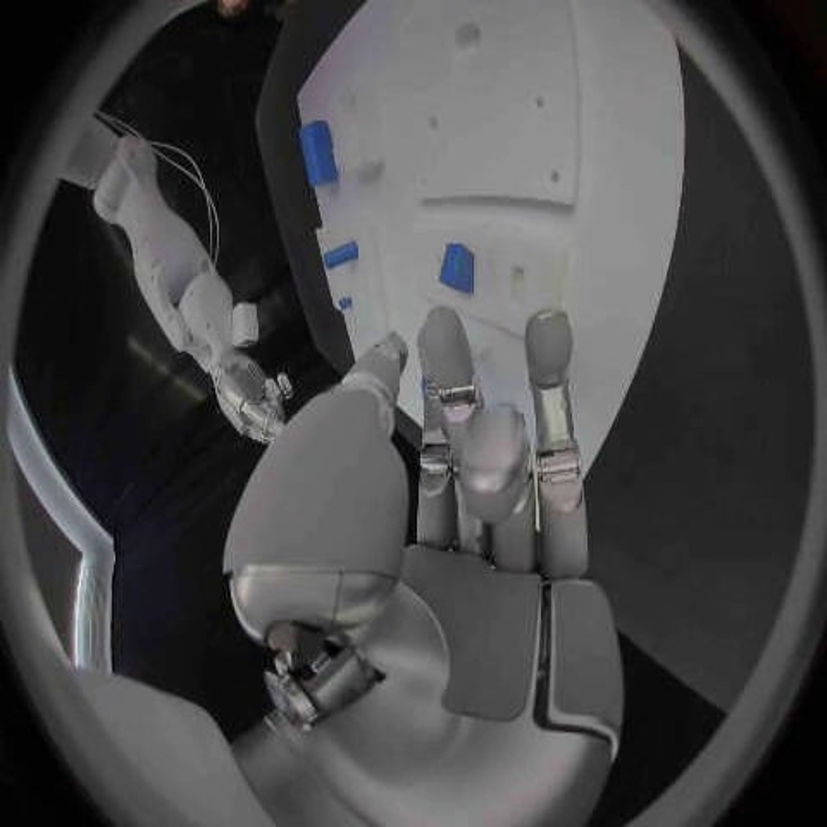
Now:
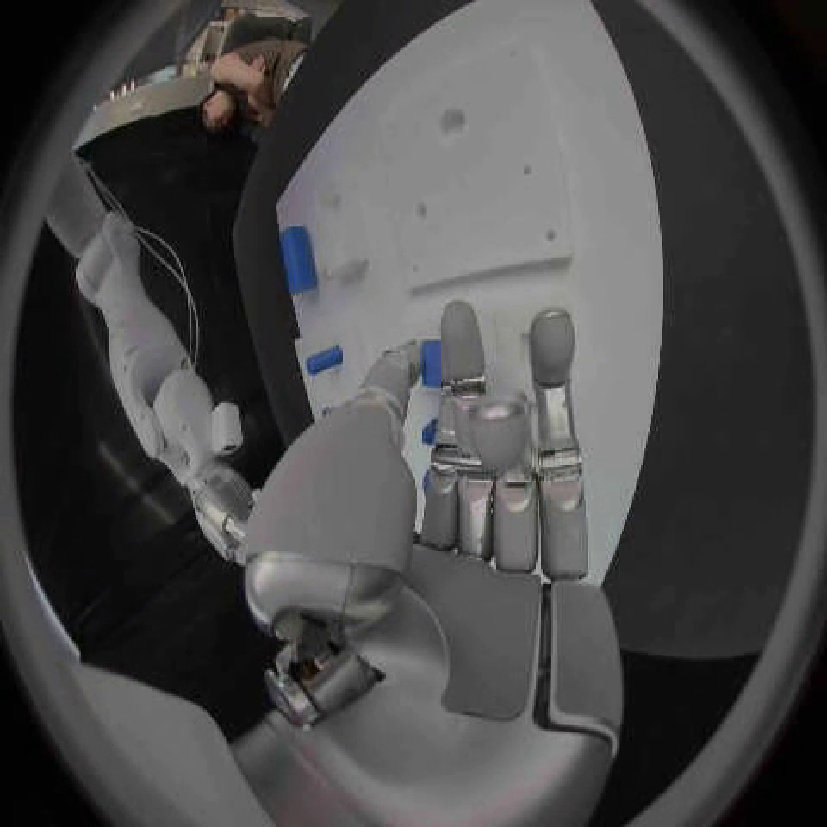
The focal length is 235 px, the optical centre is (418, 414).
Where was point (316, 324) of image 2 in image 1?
[336, 216]
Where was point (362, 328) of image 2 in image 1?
[377, 226]
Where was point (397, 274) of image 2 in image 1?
[409, 182]
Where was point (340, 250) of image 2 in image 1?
[355, 154]
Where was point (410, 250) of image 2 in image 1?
[421, 162]
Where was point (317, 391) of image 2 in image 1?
[335, 284]
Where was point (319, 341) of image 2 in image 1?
[338, 235]
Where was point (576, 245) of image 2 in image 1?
[581, 193]
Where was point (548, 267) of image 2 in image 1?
[552, 208]
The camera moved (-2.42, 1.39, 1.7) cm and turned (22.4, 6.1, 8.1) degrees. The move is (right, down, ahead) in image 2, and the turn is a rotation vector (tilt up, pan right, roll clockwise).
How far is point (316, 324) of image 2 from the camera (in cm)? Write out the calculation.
Match in image 1: (336, 216)
Lens distortion: too large to triangulate
Depth ≈ 27.4 cm
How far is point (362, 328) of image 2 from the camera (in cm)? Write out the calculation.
Match in image 1: (377, 226)
Lens distortion: too large to triangulate
Depth ≈ 21.9 cm
